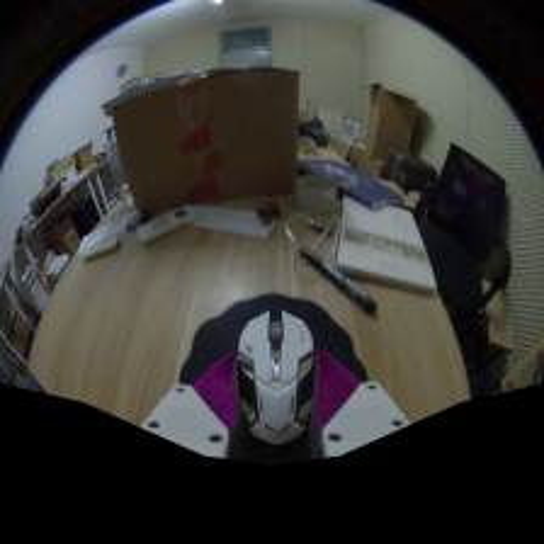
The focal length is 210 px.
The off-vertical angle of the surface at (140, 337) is 90°.
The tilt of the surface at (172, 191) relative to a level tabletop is 87°.
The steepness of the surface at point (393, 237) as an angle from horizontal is 1°.
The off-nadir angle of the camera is 44°.
